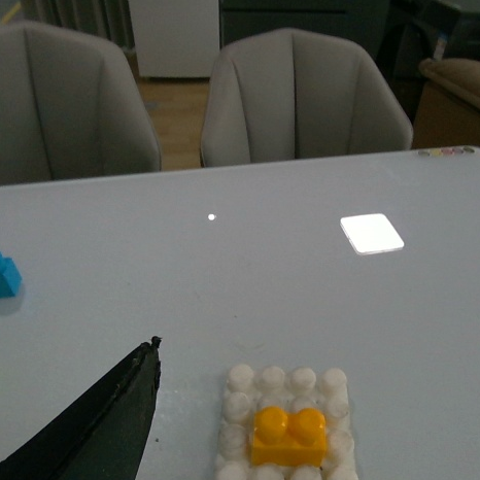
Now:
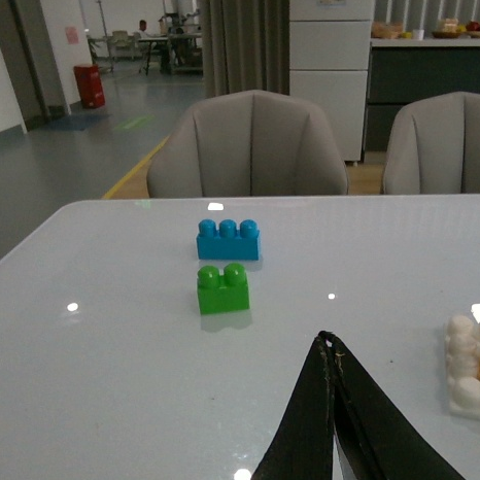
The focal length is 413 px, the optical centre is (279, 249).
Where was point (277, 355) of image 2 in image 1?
hidden
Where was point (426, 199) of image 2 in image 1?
[242, 172]
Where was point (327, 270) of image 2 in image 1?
[106, 298]
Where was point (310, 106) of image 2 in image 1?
[105, 50]
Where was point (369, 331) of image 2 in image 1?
hidden
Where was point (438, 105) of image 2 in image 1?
[263, 47]
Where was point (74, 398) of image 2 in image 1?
out of view
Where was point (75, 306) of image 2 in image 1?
out of view
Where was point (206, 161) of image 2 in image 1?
out of view
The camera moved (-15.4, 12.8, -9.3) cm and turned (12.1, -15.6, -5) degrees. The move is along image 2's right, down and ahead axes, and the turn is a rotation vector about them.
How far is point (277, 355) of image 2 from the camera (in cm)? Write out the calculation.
In image 1: hidden, so can't triangulate
Depth by eye ≈ 46.3 cm
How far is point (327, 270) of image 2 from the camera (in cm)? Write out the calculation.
In image 1: (106, 298)
Lens distortion: small
With the camera's turn undone = (106, 298) rotated by (-12.1, 15.6, 5) degrees = (216, 373)
Parallax in x = 216 − 327 = -111 px
Pixels from centre = 216 − 279 = -63 px
Depth = (focal length × move right − pixels from centre × move ahead) / parallax = (413 × (-15.4) − (-63) × (-9.3)) / (-111) = (-6360.2 − 585.9) / (-111) = -6946.1 / (-111) = 62.6 cm
